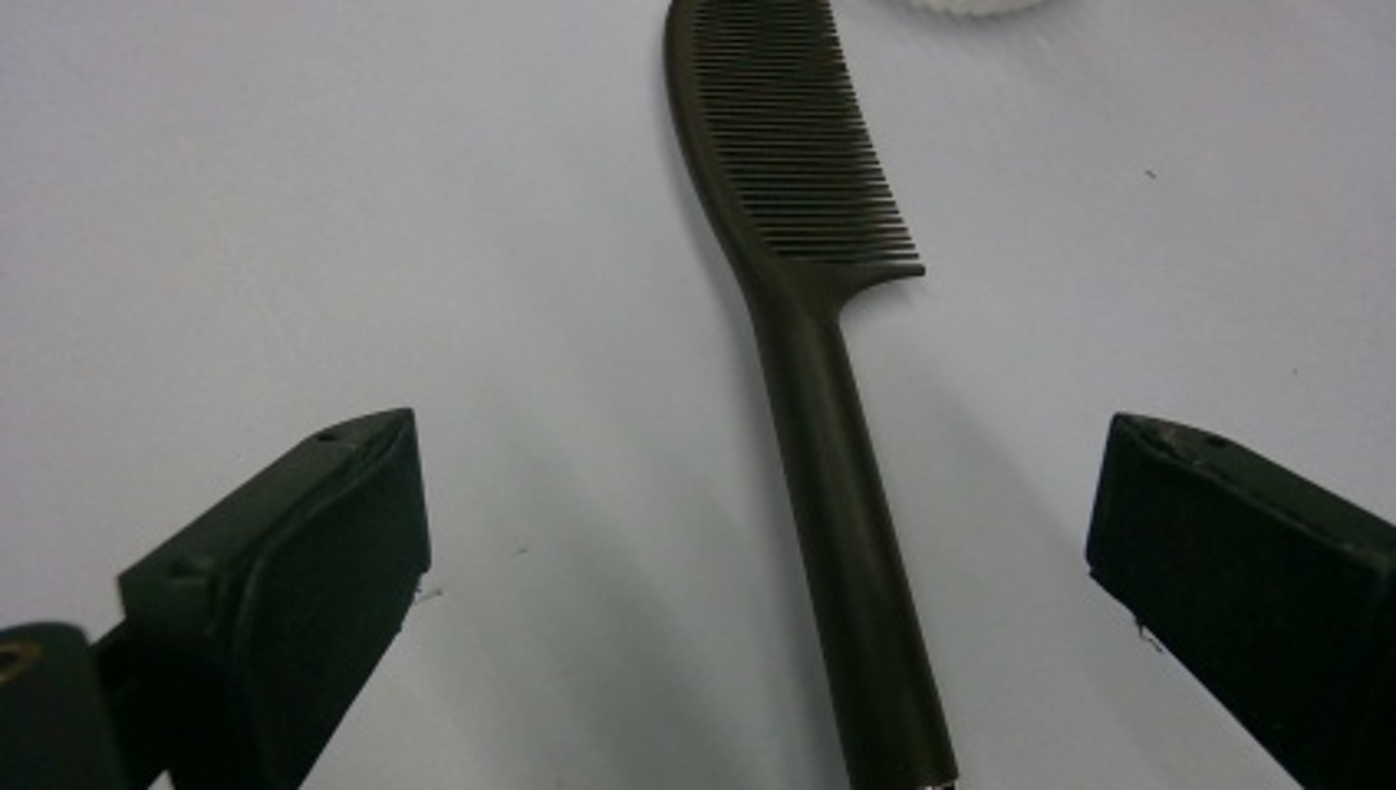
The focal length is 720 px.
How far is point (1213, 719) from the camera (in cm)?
14.5
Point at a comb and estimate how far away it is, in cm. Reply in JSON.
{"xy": [762, 103], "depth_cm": 18.5}
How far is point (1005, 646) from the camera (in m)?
0.14
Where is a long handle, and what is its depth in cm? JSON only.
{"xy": [893, 732], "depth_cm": 12.9}
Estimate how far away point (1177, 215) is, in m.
0.19
